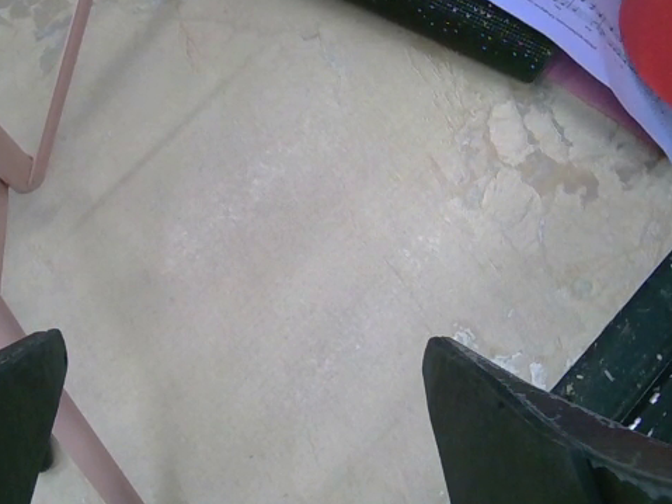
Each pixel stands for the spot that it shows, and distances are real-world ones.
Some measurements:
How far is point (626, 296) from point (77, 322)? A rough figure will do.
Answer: 315 mm
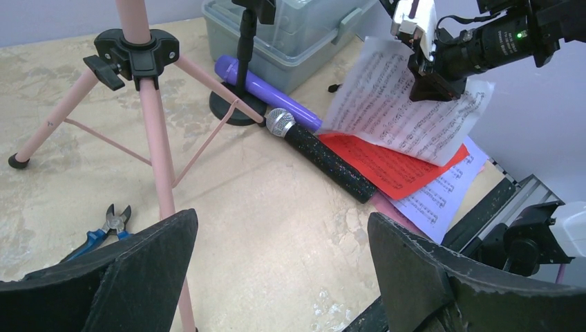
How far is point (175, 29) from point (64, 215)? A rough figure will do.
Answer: 454 mm
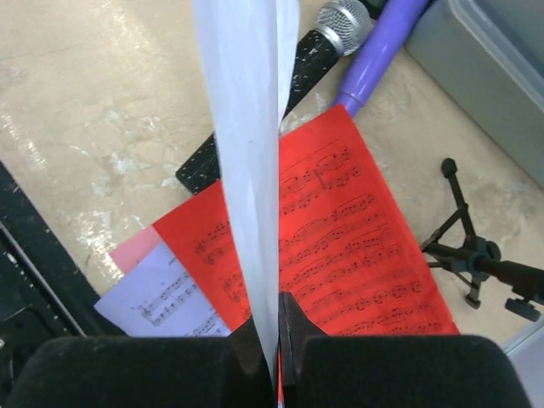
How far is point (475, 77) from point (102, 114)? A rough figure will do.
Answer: 342 mm
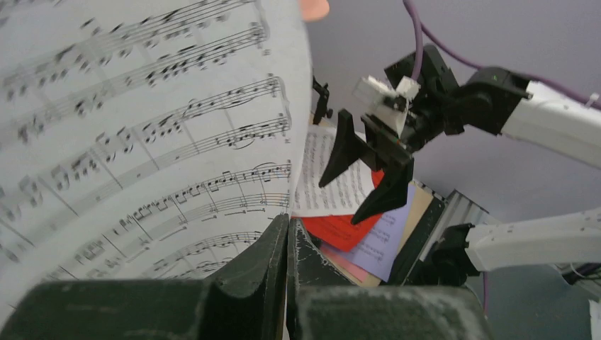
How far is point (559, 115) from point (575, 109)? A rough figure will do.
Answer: 16 mm
